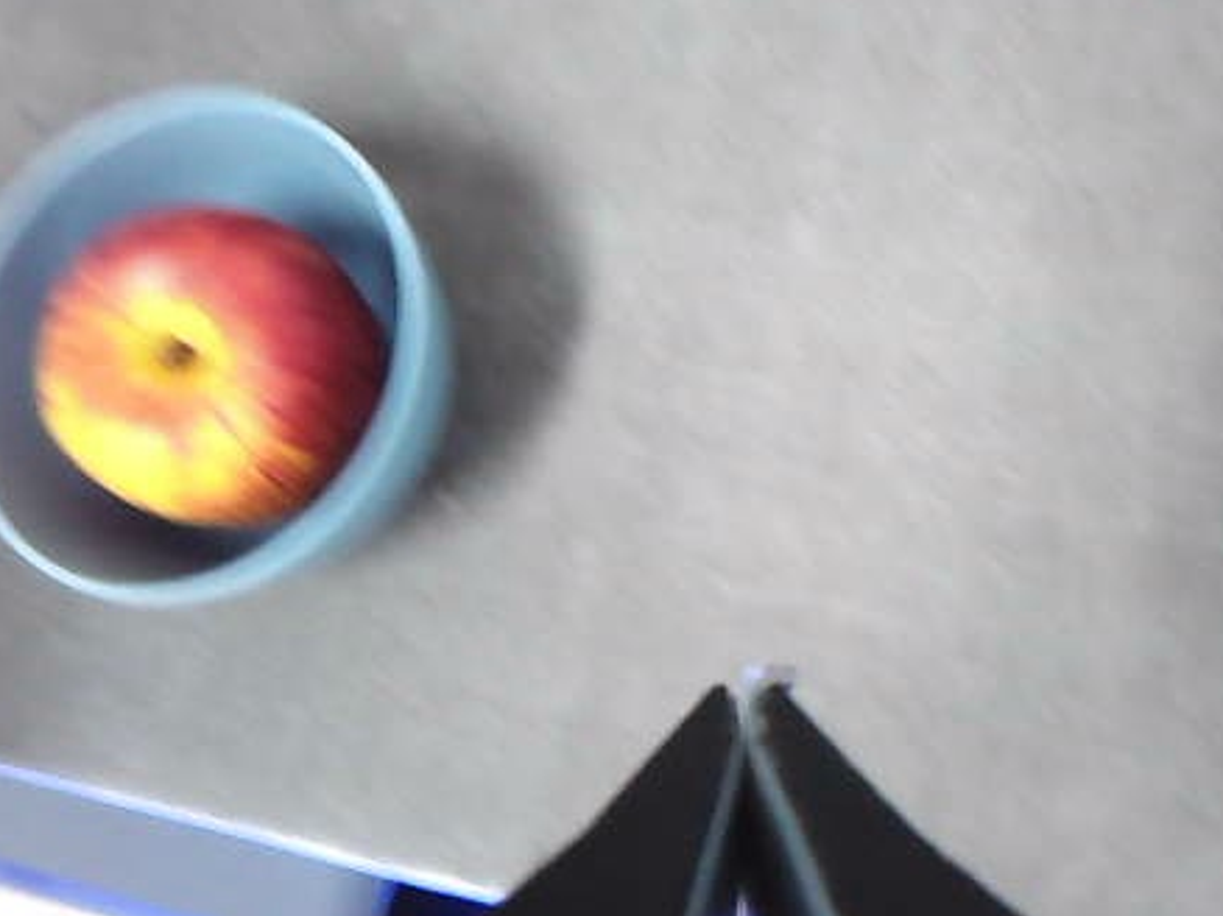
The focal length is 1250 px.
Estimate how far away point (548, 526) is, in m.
0.329
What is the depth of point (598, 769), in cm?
31.4
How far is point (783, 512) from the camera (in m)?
0.317
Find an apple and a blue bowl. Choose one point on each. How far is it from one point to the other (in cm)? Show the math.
Apple: at (210, 353), depth ≈ 29.1 cm
Blue bowl: at (191, 143), depth ≈ 32.1 cm
Gap across the image ≈ 5.9 cm
Depth gap = 32.1 − 29.1 = 3.0 cm
Total distance = √(gap across the image² + depth gap²) = √(5.9² + 3.0²) = 6.6 cm
